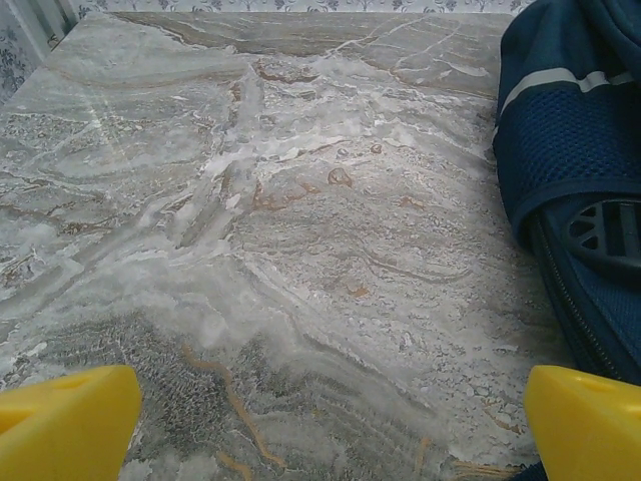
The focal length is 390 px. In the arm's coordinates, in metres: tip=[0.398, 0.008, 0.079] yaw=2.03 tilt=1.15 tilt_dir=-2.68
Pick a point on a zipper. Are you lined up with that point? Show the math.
Zipper: at (588, 341)
Where the gripper would land, going straight down: (330, 450)
Gap right in the image ≈ 0.085 m
Gap up in the image ≈ 0.025 m
Image right, in the arm's axes = (cos(yaw), sin(yaw)) = (cos(2.03), sin(2.03)) = (-0.443, 0.896)
Image up, in the arm's axes = (-sin(yaw), cos(yaw)) = (-0.896, -0.443)
Move = gap right × image right + gap up × image up = 0.085 × (-0.443, 0.896) + 0.025 × (-0.896, -0.443) = (-0.060, 0.065) m
Target = tip + move = (0.398, 0.008) + (-0.060, 0.065) = (0.338, 0.073) m
Length of the move = √((-0.060)² + 0.065²) = 0.088 m
Lined up (within 0.02 m)? 0.088 ≥ 0.02, so no
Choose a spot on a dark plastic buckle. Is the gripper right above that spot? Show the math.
Dark plastic buckle: at (602, 232)
Where the gripper would land, going straight down: (330, 450)
Gap right in the image ≈ 0.097 m
Gap up in the image ≈ 0.058 m
Image right, in the arm's axes = (cos(yaw), sin(yaw)) = (cos(2.03), sin(2.03)) = (-0.443, 0.896)
Image up, in the arm's axes = (-sin(yaw), cos(yaw)) = (-0.896, -0.443)
Move = gap right × image right + gap up × image up = 0.097 × (-0.443, 0.896) + 0.058 × (-0.896, -0.443) = (-0.095, 0.061) m
Target = tip + move = (0.398, 0.008) + (-0.095, 0.061) = (0.303, 0.069) m
Length of the move = √((-0.095)² + 0.061²) = 0.113 m
Lined up (within 0.02 m)? 0.113 ≥ 0.02, so no
